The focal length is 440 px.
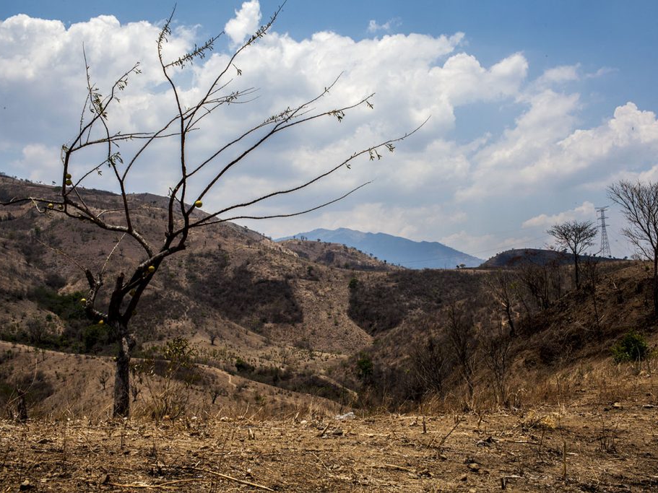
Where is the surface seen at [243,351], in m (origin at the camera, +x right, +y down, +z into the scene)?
(-9.74, 12.03, 51.23)

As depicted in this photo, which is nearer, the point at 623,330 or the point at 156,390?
the point at 156,390

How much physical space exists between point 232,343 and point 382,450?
51580 mm

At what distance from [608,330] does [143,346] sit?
37.1 meters

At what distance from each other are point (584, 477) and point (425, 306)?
65.8 metres

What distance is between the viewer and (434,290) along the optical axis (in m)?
71.3

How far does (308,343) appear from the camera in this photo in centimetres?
6230

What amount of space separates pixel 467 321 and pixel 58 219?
67.2m

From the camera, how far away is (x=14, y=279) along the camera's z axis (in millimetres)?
49964

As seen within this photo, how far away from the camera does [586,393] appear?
21.2 feet

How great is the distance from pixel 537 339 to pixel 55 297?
48.1m

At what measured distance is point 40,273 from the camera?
189 ft

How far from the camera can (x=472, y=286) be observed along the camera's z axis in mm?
69564

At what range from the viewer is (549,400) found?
19.4ft

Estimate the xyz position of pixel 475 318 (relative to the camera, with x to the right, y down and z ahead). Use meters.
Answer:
(13.58, 6.71, 40.85)

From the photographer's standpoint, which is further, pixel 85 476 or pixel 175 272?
pixel 175 272

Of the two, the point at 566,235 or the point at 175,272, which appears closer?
the point at 566,235

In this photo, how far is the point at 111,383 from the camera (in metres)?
23.7

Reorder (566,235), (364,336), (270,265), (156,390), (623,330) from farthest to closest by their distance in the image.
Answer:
(270,265)
(364,336)
(566,235)
(623,330)
(156,390)

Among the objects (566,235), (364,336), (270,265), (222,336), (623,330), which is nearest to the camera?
(623,330)

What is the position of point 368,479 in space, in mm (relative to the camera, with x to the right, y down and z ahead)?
(266, 1557, 2960)

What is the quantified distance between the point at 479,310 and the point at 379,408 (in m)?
39.5

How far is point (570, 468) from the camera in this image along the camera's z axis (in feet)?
10.8
